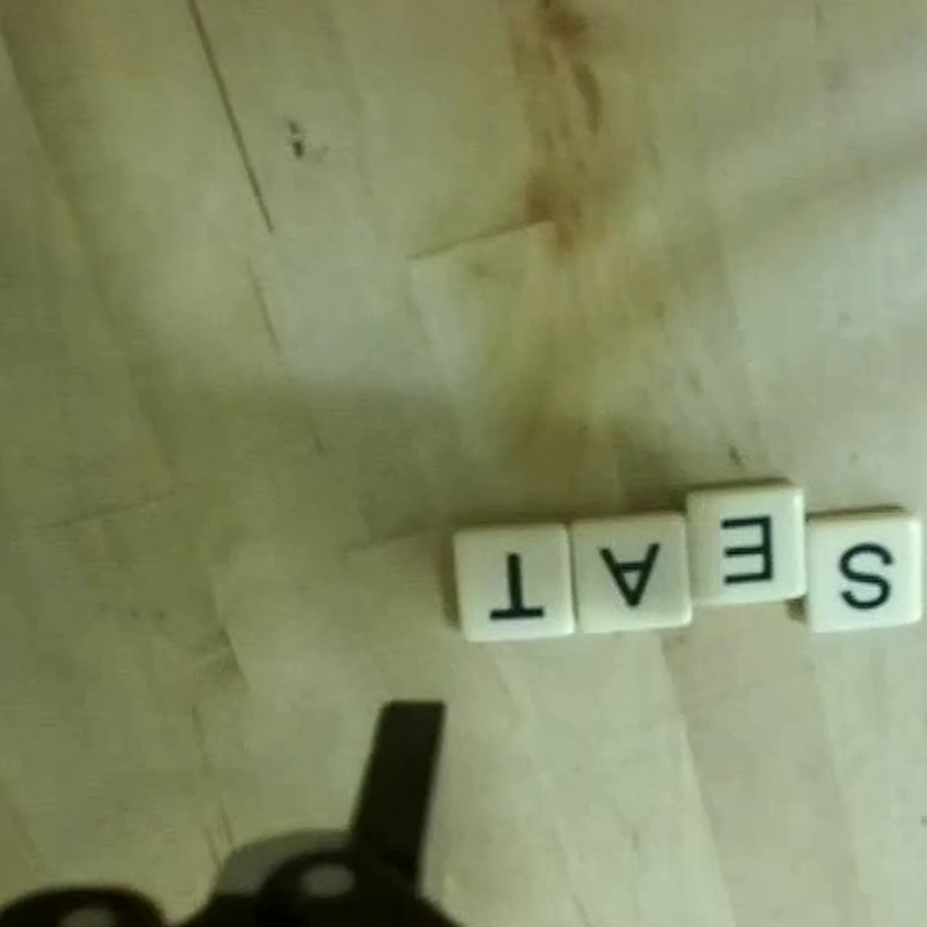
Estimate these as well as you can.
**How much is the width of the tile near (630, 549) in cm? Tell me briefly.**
Something like 1.8 cm.

